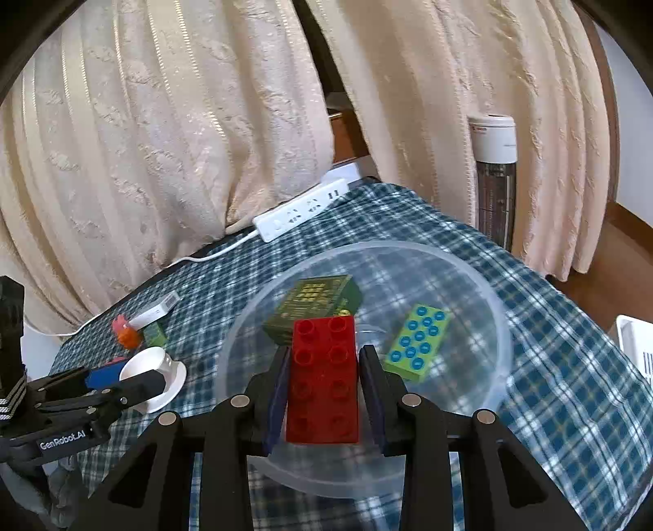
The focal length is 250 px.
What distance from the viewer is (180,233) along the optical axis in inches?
17.91

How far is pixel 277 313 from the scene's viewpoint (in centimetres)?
21.4

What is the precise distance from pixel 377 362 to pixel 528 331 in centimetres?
14.4

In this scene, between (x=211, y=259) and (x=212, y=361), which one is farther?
(x=211, y=259)

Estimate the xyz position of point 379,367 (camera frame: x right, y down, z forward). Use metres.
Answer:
(0.021, 0.032, 0.098)

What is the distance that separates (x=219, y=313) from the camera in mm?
306

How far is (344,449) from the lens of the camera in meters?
0.141

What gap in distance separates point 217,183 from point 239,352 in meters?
0.339

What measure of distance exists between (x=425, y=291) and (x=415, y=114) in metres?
0.365

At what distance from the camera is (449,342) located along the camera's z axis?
17.5 centimetres

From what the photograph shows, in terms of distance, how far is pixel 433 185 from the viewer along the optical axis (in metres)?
0.452

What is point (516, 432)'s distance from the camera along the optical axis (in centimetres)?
10.4

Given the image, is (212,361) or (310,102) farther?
(310,102)

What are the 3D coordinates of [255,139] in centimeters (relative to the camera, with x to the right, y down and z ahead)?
(-13.9, -28.5, 41.2)

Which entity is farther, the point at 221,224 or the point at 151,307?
the point at 221,224

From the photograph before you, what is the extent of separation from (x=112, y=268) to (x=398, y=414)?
699mm

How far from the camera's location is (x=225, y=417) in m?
0.068

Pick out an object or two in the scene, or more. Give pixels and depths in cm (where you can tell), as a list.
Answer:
- dark green box [314,306]: 19.6 cm
- checked tablecloth [571,367]
- clear plastic bowl [495,326]
- red brick [324,380]: 10.7 cm
- green studded block [418,341]: 16.9 cm
